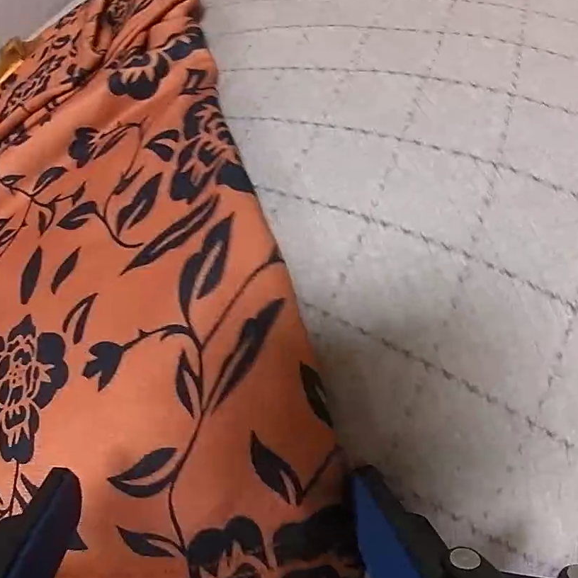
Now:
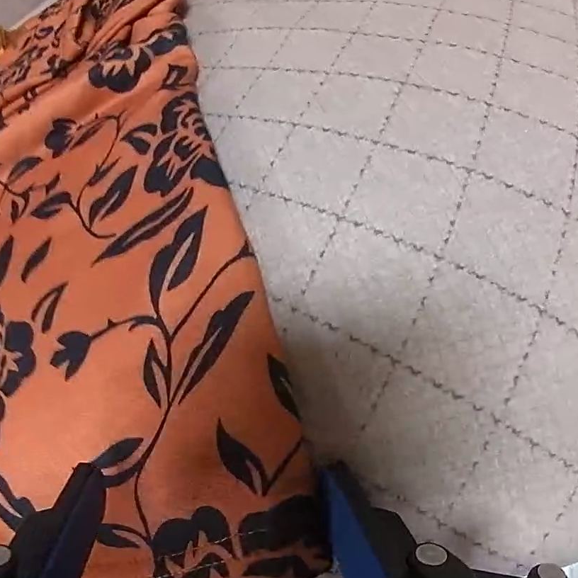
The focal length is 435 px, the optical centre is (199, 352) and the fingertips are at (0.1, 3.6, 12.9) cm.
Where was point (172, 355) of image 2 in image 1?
[204, 364]
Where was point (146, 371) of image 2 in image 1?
[178, 381]
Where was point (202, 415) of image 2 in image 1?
[235, 425]
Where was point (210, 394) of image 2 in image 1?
[242, 404]
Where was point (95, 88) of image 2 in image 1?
[115, 96]
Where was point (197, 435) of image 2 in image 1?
[230, 445]
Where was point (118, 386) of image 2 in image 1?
[150, 396]
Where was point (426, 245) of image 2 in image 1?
[456, 243]
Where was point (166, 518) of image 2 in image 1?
[200, 528]
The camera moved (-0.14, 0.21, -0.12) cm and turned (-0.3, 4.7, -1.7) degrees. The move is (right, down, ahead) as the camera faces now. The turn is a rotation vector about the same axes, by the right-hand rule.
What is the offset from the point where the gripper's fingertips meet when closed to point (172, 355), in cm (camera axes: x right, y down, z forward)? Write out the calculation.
Match in image 1: (204, 364)
Lens distortion: small
Without the rotation = (204, 364) rotated by (0.3, -4.7, 1.7) degrees = (168, 361)
Parallax in y = 361 − 355 = 6 px, too small to triangulate
Depth by eye ≈ 13.8 cm
Right of the camera = (x − centre x) × depth ÷ focal length = (172 − 199) × 13.8 ÷ 435 = -0.9 cm
Down from the camera = (y − centre y) × depth ÷ focal length = (355 − 352) × 13.8 ÷ 435 = 0.1 cm
From the fingertips = (right, down, depth) − fingertips = (-0.9, 0.1, 13.8) − (0.1, 3.6, 12.9) = (-1.0, -3.5, 0.9) cm
Would the fingertips close on that exact spot? no
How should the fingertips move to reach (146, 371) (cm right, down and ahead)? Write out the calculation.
Match in image 1: (178, 381)
Lens distortion: small
Without the rotation = (178, 381) rotated by (0.3, -4.7, 1.7) degrees = (141, 378)
Parallax in y = 378 − 371 = 7 px, too small to triangulate
Depth by eye ≈ 14.0 cm
Right of the camera = (x − centre x) × depth ÷ focal length = (146 − 199) × 14.0 ÷ 435 = -1.7 cm
Down from the camera = (y − centre y) × depth ÷ focal length = (371 − 352) × 14.0 ÷ 435 = 0.6 cm
From the fingertips = (right, down, depth) − fingertips = (-1.7, 0.6, 14.0) − (0.1, 3.6, 12.9) = (-1.8, -3.0, 1.1) cm
Would the fingertips close on that exact spot? no
